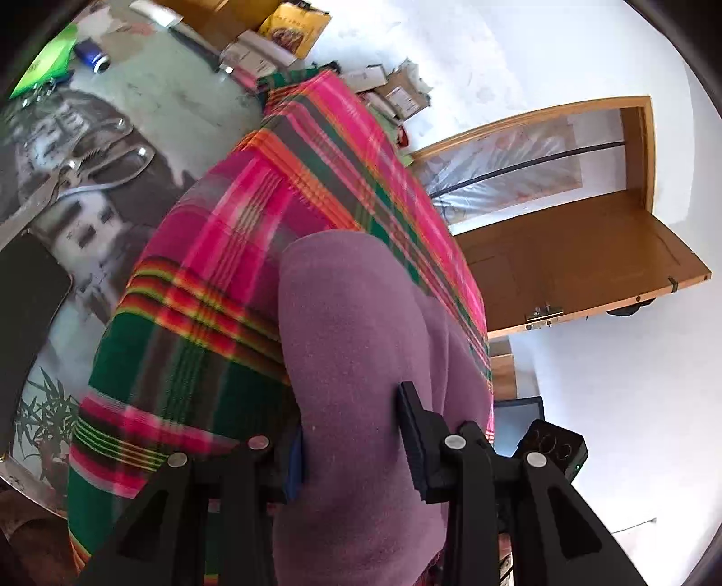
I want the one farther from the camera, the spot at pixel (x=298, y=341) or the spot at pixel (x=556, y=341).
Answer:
the spot at pixel (x=556, y=341)
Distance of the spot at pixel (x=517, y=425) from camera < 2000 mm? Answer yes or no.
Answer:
yes
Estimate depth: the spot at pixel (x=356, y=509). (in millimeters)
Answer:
98 mm
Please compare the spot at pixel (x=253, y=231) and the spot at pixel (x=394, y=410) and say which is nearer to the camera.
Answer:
the spot at pixel (x=394, y=410)
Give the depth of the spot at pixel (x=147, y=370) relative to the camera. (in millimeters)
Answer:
88 mm
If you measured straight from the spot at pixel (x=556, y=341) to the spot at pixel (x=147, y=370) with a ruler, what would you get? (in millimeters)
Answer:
1705 mm
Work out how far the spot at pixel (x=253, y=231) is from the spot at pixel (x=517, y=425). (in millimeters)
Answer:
1468 mm
